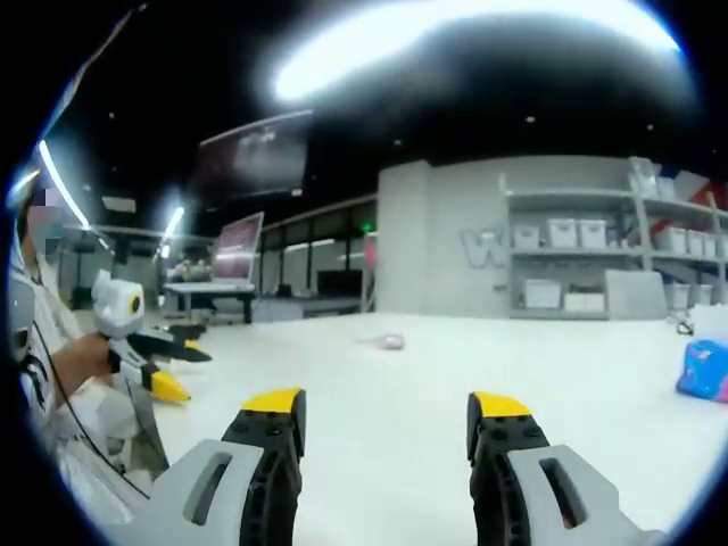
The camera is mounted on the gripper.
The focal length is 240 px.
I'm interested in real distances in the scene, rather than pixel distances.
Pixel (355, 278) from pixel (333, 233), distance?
4.6ft
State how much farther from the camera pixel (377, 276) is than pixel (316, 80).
5.3ft
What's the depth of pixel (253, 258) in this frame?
2.3ft
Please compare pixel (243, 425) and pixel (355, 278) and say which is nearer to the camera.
Pixel (243, 425)
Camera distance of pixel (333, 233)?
14.0ft
